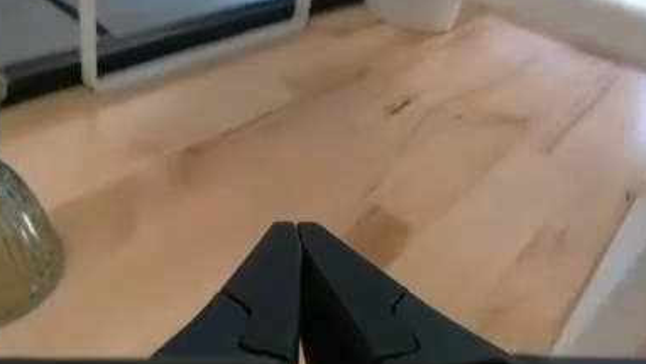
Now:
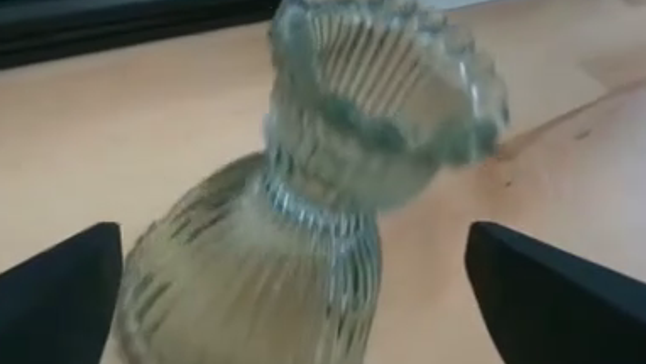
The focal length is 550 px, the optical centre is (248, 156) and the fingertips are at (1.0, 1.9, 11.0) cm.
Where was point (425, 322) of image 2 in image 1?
[120, 246]
